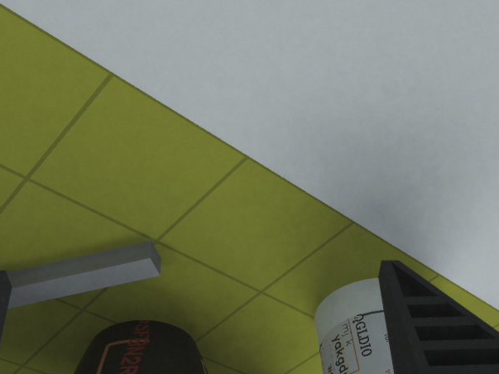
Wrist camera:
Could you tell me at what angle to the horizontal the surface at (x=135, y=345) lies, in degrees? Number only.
74

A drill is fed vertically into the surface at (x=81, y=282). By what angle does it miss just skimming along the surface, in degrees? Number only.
90

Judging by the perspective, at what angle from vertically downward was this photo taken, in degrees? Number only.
43

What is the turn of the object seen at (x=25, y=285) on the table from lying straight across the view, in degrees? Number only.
14

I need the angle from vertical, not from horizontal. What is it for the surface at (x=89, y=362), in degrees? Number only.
15

